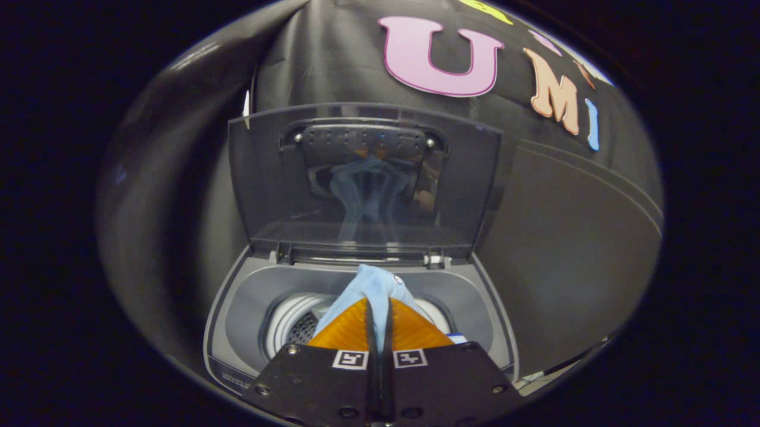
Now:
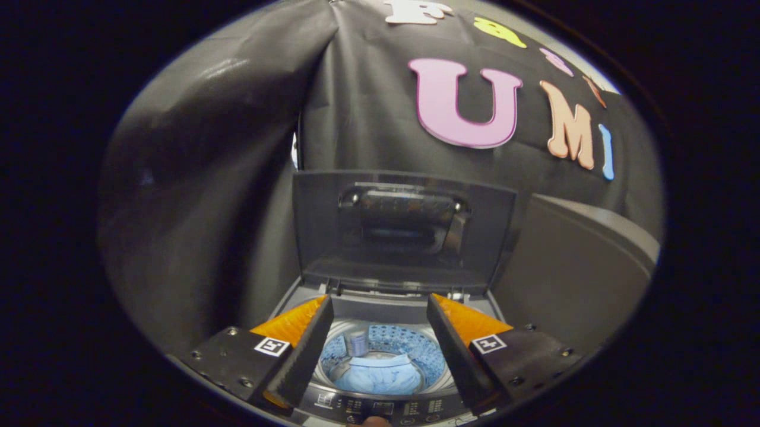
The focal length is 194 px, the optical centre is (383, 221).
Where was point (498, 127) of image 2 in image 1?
[476, 78]
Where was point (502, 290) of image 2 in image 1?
[487, 254]
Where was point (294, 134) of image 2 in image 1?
[247, 93]
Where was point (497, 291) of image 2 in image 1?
[482, 254]
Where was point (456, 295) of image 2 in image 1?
[434, 258]
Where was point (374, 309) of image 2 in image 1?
[337, 278]
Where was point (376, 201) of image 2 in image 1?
[322, 136]
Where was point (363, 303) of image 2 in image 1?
[324, 272]
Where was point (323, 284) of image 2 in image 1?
[273, 252]
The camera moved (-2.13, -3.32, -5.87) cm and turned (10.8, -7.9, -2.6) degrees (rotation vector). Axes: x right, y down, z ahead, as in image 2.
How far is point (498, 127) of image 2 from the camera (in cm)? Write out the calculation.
In image 1: (476, 78)
Lens distortion: too large to triangulate
Depth ≈ 37.7 cm
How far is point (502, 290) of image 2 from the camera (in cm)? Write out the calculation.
In image 1: (487, 254)
Lens distortion: too large to triangulate
Depth ≈ 32.6 cm
